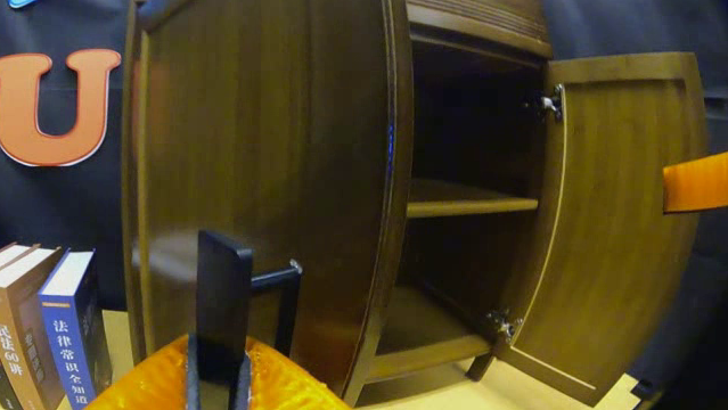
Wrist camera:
Question: Estimate how far the spot at pixel (139, 357) lies from the spot at pixel (514, 123) in the physical scene.
(a) 975mm (b) 257mm (c) 625mm (d) 400mm
Answer: c

Question: Compare the depth of the spot at pixel (514, 123) and the spot at pixel (49, 321). Which is farther?
(a) the spot at pixel (49, 321) (b) the spot at pixel (514, 123)
Answer: b

Question: Which one is closer up, the spot at pixel (139, 357) or the spot at pixel (156, 58)?
(a) the spot at pixel (139, 357) (b) the spot at pixel (156, 58)
Answer: b

Question: Looking at this photo, is the spot at pixel (10, 371) or the spot at pixel (21, 40) farther from where the picture was taken?
(a) the spot at pixel (21, 40) (b) the spot at pixel (10, 371)
Answer: a

Question: What's the camera depth reading for the spot at pixel (172, 254)?
(a) 137mm (b) 41mm (c) 250mm (d) 75mm
Answer: c

Question: How far do you reckon the spot at pixel (21, 40) is from the spot at pixel (156, 58)?
(a) 631mm (b) 435mm (c) 207mm (d) 300mm
Answer: a

Question: What distance is there between the spot at pixel (49, 321) and the spot at pixel (10, 371)?
(a) 270mm (b) 125mm
Answer: b

